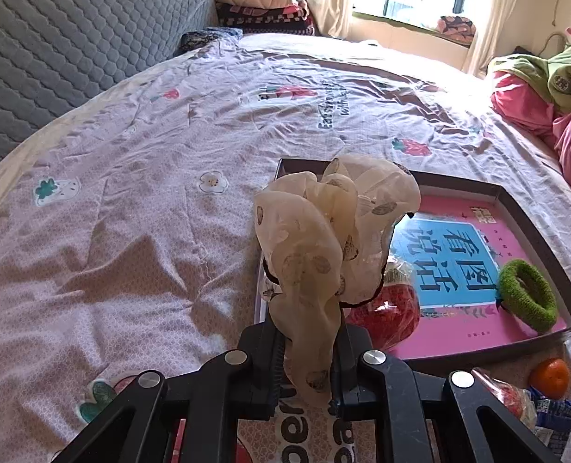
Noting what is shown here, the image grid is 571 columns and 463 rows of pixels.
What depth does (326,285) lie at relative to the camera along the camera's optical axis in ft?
0.27

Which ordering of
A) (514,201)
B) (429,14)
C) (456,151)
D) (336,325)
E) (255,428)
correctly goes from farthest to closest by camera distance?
(429,14)
(456,151)
(514,201)
(255,428)
(336,325)

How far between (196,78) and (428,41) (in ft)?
8.81

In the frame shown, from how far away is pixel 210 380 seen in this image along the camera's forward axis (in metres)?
0.07

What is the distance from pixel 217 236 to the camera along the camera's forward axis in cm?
25.7

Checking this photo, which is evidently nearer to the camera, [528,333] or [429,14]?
[528,333]

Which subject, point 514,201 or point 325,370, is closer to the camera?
point 325,370

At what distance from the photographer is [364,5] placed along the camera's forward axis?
236.3cm

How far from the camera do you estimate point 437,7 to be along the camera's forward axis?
224.0 cm

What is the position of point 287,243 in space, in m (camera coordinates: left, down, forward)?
(-0.001, 0.004, 0.083)

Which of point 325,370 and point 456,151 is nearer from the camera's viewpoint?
point 325,370

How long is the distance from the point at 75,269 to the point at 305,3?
217.2cm

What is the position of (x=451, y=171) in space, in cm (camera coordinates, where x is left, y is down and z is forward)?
(-25.6, -9.3, 38.3)

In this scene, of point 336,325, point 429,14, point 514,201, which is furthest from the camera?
point 429,14

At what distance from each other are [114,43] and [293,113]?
25.89 inches

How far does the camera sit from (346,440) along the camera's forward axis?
130 millimetres

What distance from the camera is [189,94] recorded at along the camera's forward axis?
1.615ft

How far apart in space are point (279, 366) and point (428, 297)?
17.7 cm

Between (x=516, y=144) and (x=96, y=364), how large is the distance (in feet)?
2.60

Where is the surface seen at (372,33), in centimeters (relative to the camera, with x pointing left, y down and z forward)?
(-78.4, -189.3, 214.3)

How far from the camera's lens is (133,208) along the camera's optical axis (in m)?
0.26

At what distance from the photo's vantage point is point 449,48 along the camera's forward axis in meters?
2.08

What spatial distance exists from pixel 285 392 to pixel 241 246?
131 mm
